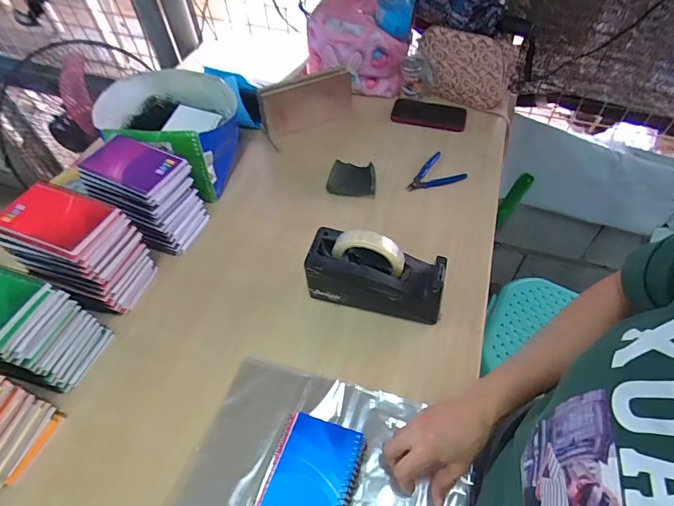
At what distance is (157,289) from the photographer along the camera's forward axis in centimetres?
71.8

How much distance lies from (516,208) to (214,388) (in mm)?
1120

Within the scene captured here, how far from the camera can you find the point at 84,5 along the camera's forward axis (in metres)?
1.321

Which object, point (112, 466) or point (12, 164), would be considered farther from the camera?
point (12, 164)

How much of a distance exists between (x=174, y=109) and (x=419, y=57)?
22.74 inches

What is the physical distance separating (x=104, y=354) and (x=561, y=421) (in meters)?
0.627

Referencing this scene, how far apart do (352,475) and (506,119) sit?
0.918 m

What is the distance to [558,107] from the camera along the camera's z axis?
111.9 centimetres

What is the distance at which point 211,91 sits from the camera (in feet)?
2.959

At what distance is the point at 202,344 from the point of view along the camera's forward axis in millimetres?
661

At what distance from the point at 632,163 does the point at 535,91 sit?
33.7 cm

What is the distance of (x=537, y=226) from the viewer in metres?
1.391

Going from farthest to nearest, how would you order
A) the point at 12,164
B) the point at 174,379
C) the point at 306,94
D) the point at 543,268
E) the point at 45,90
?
1. the point at 12,164
2. the point at 45,90
3. the point at 543,268
4. the point at 306,94
5. the point at 174,379

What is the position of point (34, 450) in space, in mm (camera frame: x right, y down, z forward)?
(-385, 253, 560)

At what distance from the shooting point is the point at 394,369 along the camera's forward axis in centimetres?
64.8

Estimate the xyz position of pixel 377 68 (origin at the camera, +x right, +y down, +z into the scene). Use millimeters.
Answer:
(101, -446, 986)

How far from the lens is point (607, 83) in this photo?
104.0 centimetres

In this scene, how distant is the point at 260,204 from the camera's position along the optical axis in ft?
2.731

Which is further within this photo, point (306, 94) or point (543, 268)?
point (543, 268)

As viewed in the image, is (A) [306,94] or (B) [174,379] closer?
(B) [174,379]

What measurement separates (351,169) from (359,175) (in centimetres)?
2.4

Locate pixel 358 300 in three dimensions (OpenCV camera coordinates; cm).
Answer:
(3.5, 7.5, 63.9)

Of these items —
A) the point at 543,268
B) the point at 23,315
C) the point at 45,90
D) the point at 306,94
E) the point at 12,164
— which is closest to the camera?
the point at 23,315
